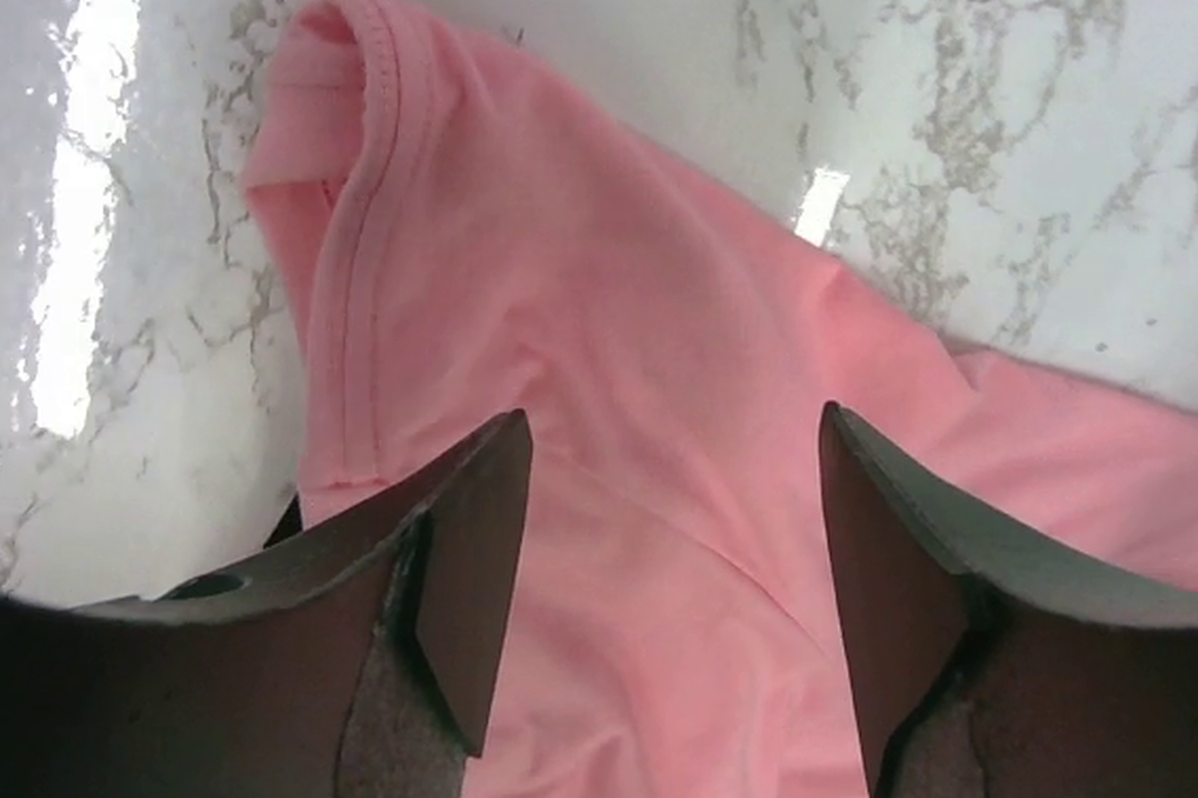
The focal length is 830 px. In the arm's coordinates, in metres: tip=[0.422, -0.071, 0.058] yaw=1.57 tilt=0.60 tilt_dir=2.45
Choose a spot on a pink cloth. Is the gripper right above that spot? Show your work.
Pink cloth: pixel (491, 249)
Spot straight below the gripper: (614, 359)
Gap right in the image: about -0.024 m
Gap up in the image: about 0.029 m
Image right, in the arm's axes = (cos(yaw), sin(yaw)) = (cos(1.57), sin(1.57)) = (0.001, 1.000)
Image up, in the arm's axes = (-sin(yaw), cos(yaw)) = (-1.000, 0.001)
Move = gap right * image right + gap up * image up = -0.024 * (0.001, 1.000) + 0.029 * (-1.000, 0.001) = (-0.029, -0.024) m
Target = tip + move = (0.422, -0.071) + (-0.029, -0.024) = (0.393, -0.095) m
Length of the move = sqrt((-0.029)^2 + (-0.024)^2) = 0.038 m
Lined up (within 0.02 m)? 0.038 >= 0.02, so no
